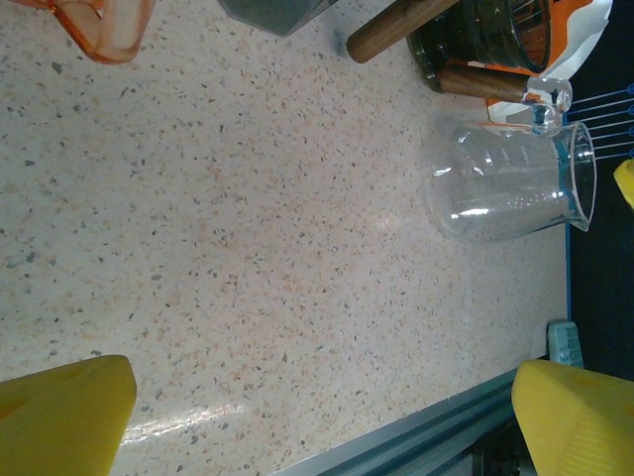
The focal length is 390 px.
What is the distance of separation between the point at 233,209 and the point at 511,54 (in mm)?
243

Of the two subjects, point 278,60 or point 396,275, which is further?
point 396,275

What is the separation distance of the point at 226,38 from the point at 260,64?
0.075ft

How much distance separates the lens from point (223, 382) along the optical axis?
0.638ft

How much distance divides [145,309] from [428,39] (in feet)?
1.012

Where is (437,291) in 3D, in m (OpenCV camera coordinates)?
(0.108, 0.048, 0.344)

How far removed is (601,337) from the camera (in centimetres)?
64.5

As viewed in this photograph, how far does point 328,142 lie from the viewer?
0.254 m

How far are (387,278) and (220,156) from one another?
15.8 centimetres

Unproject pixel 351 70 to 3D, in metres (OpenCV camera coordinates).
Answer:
(0.024, -0.119, 0.274)

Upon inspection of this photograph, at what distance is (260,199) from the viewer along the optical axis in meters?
0.215

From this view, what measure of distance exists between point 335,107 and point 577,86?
67.0cm

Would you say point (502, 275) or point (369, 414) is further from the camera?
point (502, 275)

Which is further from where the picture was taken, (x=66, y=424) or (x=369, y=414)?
(x=369, y=414)

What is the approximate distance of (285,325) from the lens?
224mm

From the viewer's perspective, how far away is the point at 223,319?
196mm

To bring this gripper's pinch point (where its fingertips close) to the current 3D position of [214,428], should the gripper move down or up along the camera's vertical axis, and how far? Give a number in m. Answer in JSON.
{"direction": "down", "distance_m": 0.061}

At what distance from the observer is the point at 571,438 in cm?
7.3

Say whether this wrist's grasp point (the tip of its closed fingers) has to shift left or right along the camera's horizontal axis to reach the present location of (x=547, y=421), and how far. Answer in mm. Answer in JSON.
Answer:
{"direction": "right", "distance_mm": 47}

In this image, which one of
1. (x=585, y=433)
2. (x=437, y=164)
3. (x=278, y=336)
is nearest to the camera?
(x=585, y=433)

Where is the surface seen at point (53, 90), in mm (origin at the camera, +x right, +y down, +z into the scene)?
(-103, -57, 149)

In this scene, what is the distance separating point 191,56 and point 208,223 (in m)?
0.083

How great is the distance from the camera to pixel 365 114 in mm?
283

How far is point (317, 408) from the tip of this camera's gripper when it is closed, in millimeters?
162

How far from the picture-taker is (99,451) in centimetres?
8.1

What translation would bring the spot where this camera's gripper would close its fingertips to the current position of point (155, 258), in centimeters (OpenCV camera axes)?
(-7.4, -2.5, 8.0)

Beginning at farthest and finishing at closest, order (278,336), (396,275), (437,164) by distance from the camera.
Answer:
(437,164) > (396,275) > (278,336)
